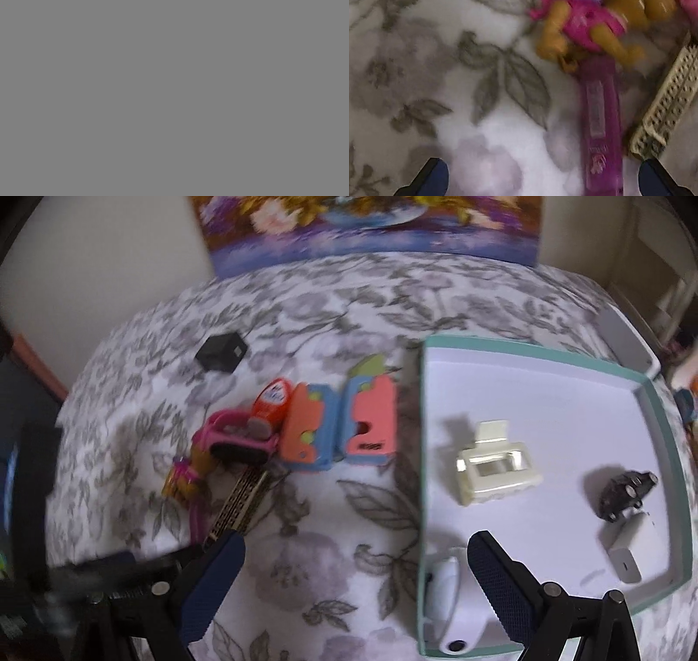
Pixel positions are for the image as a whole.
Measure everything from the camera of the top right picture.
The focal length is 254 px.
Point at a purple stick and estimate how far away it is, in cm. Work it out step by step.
Position in the image: (602, 138)
Opposite edges: (580, 136), (622, 134)
Apparent size = √((622 - 580)² + (136 - 134)²) = 42 px
True size ≈ 2.1 cm
Distance from the camera = focal length · true size / apparent size = 254 · 2.1 / 42 = 12.7 cm
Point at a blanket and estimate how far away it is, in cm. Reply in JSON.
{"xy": [379, 56], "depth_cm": 12.9}
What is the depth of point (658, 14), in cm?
10.8
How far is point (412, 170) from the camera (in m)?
0.123
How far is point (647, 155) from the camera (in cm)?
11.8
